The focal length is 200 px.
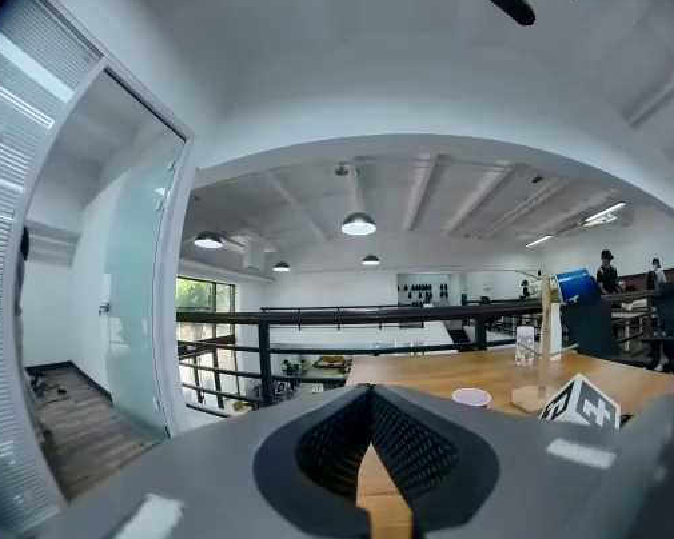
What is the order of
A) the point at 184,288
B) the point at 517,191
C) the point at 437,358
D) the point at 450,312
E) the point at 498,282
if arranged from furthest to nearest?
the point at 498,282 > the point at 184,288 > the point at 517,191 > the point at 450,312 > the point at 437,358

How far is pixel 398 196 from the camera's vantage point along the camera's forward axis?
462.5 cm

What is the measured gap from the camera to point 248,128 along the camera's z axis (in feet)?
4.817

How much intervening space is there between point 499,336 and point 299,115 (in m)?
5.939

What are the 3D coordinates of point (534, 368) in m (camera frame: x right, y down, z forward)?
(0.672, 0.336, 0.444)

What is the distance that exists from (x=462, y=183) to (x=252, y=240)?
4.849m

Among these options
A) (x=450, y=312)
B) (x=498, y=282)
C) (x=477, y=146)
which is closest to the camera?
(x=450, y=312)

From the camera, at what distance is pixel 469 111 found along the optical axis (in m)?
1.103

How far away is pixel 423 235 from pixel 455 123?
577.0cm

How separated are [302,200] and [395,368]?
459.0 centimetres

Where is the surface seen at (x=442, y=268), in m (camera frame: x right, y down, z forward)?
(3.497, -0.069, 6.149)

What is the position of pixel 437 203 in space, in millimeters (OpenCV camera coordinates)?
(2544, -1773, 4747)

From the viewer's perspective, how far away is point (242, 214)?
4986 millimetres

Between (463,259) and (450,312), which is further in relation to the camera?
(463,259)

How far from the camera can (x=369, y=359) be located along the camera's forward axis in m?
0.842

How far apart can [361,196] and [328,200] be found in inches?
34.21

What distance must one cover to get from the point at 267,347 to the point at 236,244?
12.696 ft

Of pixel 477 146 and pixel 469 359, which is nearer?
pixel 469 359

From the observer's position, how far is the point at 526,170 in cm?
239.3

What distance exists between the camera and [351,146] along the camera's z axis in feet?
4.337

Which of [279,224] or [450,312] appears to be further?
[279,224]

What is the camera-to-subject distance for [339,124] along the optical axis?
128.0 centimetres

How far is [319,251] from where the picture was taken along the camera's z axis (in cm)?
711.0
